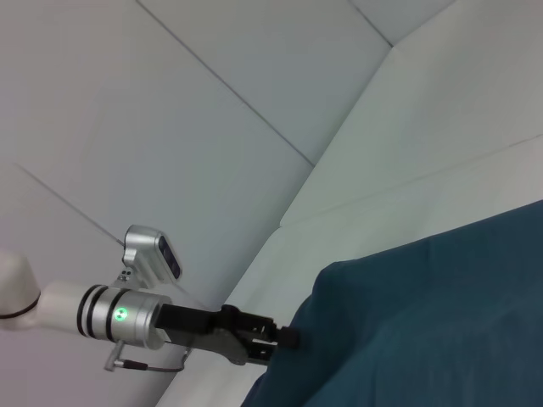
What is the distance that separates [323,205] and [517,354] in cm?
57.7

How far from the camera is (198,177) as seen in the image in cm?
106.5

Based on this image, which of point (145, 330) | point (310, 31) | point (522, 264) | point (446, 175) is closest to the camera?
point (522, 264)

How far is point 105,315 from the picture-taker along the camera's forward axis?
1.747 ft

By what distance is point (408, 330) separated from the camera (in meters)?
0.451

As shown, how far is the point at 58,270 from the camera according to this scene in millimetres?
942

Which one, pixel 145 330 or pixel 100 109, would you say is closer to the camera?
pixel 145 330

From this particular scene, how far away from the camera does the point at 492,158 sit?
573 millimetres

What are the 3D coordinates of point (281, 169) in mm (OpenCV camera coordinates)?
(10, -81, 1138)

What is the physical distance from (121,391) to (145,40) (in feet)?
2.263

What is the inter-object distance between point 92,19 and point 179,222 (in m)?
0.440

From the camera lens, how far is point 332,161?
1.064 metres

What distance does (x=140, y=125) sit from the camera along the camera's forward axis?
1.037 m

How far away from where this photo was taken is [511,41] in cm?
75.4

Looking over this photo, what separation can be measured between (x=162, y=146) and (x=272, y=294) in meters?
0.418

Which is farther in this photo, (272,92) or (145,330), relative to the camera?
(272,92)

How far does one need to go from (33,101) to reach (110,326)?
613 mm

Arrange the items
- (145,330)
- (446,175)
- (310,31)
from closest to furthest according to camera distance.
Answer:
(145,330), (446,175), (310,31)

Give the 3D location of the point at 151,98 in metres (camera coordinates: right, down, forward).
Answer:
(-0.255, -0.218, 1.052)

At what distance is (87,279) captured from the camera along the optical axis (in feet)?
3.145

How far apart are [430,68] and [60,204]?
734 millimetres

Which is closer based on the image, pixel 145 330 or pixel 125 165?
pixel 145 330

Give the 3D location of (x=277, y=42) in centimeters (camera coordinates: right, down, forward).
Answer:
(0.1, -37.3, 118.2)
